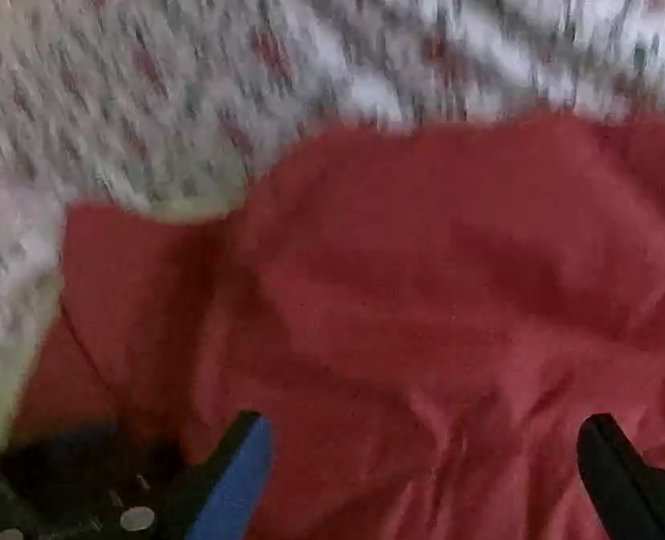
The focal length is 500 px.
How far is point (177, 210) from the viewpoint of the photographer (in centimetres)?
54.6

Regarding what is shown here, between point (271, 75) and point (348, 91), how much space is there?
0.234 feet

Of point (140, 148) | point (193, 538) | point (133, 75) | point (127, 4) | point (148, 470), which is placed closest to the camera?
point (193, 538)

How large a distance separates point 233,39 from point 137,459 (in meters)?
0.34

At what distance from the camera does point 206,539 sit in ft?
0.25

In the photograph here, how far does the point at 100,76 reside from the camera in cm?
48.4

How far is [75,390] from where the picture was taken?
295 mm

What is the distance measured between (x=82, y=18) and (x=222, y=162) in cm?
23.7

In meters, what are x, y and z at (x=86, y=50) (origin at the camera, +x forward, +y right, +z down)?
(0.467, -0.284, -0.240)

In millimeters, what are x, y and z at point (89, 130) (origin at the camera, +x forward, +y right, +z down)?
(551, -310, -172)

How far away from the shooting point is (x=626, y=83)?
28.7 centimetres

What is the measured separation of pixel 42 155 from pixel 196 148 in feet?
1.06

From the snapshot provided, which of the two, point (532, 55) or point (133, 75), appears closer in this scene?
point (532, 55)

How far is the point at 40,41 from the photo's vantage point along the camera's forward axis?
1.602ft

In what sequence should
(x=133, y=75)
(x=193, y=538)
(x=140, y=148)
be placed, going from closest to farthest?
(x=193, y=538), (x=133, y=75), (x=140, y=148)

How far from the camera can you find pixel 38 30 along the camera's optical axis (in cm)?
48.1

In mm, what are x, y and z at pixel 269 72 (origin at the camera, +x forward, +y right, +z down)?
(402, -59, -169)

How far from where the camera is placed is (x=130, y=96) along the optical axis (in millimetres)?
485

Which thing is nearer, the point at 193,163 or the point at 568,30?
the point at 568,30

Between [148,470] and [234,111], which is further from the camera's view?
[234,111]

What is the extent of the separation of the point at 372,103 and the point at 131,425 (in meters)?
0.30

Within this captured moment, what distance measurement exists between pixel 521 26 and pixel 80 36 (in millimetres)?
452

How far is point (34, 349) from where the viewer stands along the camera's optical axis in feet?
1.72
